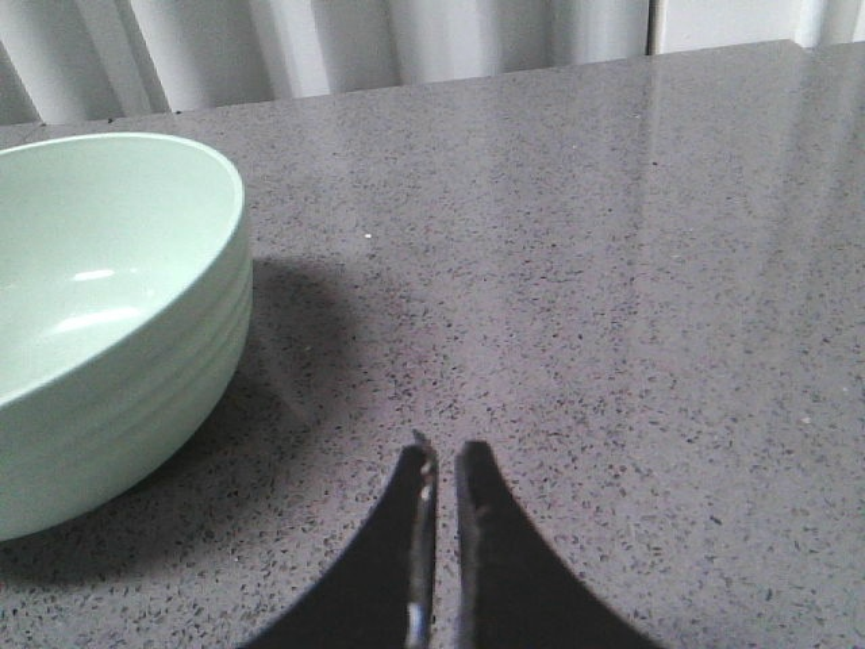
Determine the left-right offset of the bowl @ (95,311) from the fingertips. Looks like 17.0 centimeters left.
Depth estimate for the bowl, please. 33.7 centimeters or so.
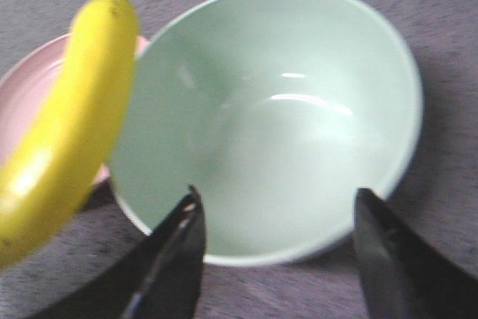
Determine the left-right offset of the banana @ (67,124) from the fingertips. Looks like 10.0 centimeters left.
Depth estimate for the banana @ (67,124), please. 20.2 centimeters or so.
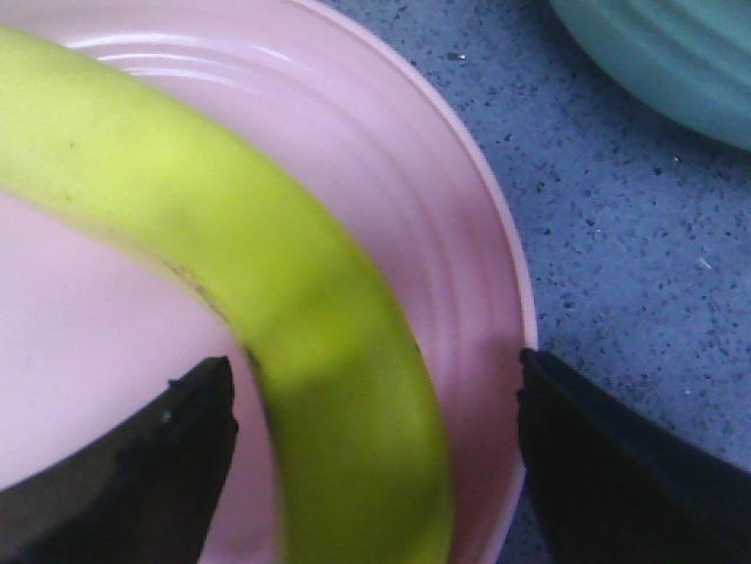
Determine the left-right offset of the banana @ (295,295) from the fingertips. Looks like 1.6 centimeters left.
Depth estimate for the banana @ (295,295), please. 11.8 centimeters or so.
